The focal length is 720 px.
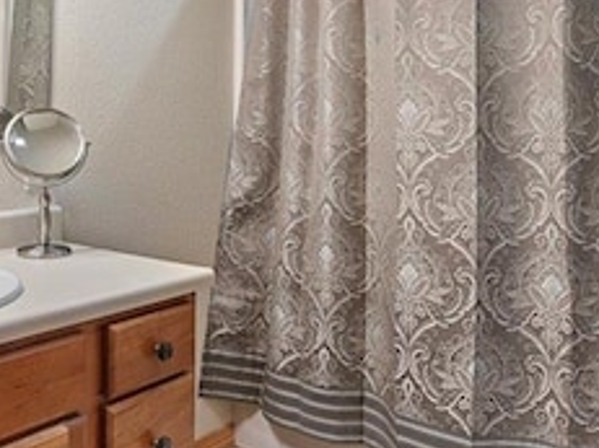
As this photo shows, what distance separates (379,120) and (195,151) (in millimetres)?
623

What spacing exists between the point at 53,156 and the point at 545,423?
1367 mm

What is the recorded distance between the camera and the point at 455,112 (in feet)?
6.35

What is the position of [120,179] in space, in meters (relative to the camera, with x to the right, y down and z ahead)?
(-0.54, -0.13, 2.05)

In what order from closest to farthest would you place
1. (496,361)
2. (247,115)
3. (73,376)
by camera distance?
(73,376) → (496,361) → (247,115)

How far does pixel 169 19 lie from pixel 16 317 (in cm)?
130

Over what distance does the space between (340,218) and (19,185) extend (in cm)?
95

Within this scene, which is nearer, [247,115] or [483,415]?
[483,415]

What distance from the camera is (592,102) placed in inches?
72.6

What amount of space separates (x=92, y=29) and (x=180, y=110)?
1.43 ft

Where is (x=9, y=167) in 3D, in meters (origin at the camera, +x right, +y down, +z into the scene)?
(-0.72, -0.14, 1.67)

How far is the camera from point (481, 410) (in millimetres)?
1998

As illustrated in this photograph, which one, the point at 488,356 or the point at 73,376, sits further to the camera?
the point at 488,356

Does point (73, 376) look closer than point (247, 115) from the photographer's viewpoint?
Yes

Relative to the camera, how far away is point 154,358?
1.45m

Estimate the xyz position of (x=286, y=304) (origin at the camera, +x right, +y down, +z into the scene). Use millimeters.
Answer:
(-60, 239, 2308)

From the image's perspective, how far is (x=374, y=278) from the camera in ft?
7.03

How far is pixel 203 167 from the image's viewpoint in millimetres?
2388

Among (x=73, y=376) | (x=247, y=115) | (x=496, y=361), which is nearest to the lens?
(x=73, y=376)

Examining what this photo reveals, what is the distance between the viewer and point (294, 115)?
2270mm

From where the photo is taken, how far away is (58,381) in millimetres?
1232

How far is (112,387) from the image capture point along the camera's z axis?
1.35m

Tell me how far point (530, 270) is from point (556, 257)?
73mm
